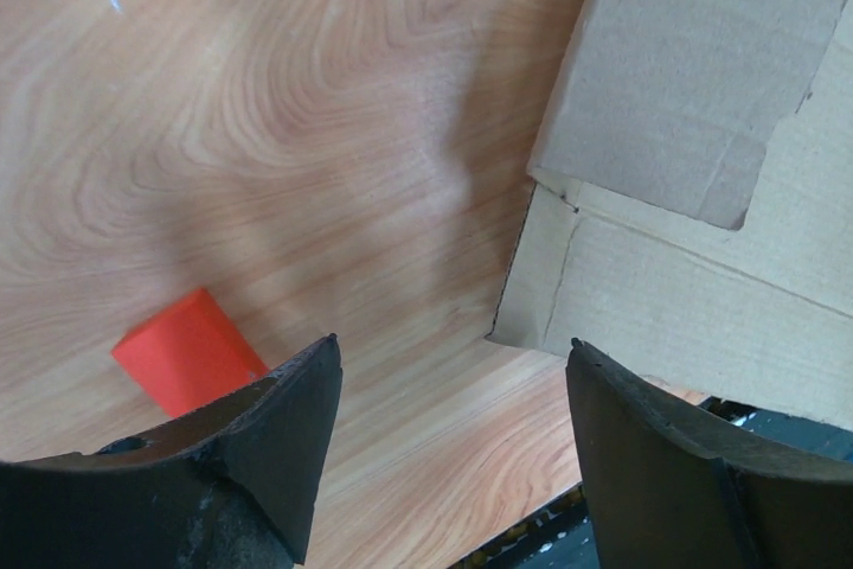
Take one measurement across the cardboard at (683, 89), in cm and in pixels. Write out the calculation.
Physical size ≈ 5.1 cm
Edges: (564, 62), (786, 114)
Apparent size = sqrt((786 - 564)^2 + (114 - 62)^2) = 228 px
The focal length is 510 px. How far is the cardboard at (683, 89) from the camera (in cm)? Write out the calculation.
Depth = focal length * physical size / apparent size = 510 * 5.1 / 228 = 11.4 cm
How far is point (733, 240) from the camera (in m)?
0.192
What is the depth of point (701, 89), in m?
0.112
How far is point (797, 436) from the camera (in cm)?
23.1
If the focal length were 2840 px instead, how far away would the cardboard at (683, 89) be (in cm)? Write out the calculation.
Depth = focal length * physical size / apparent size = 2840 * 5.1 / 228 = 63.5 cm
